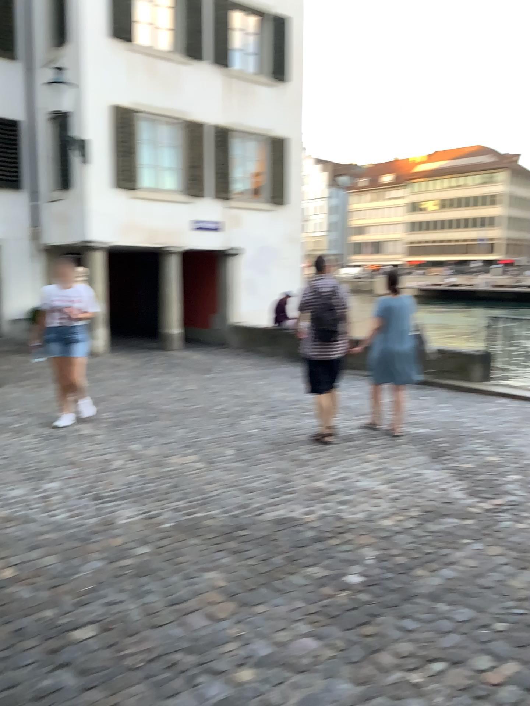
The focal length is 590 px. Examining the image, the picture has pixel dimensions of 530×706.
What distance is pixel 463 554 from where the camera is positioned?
3.16 meters

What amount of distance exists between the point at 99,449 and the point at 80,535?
5.43 feet

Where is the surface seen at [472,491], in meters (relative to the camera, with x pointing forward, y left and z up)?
(4.16, -1.47, -1.03)

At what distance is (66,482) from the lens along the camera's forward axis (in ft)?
13.5

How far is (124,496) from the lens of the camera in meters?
3.89

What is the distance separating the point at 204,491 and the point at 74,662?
187cm

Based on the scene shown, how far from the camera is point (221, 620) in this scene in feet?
8.16

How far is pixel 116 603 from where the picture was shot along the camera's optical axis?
261cm

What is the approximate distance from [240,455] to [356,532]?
1.69 m

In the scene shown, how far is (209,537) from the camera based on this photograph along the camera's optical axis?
3.29 meters

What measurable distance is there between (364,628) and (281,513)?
4.19 ft

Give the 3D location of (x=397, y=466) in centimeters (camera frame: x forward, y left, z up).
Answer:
(471, -107, -97)

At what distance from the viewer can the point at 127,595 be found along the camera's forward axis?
105 inches

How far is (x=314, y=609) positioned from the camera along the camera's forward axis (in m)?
2.59

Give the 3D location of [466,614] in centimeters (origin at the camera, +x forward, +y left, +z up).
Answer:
(258, -89, -118)

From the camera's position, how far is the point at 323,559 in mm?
3059
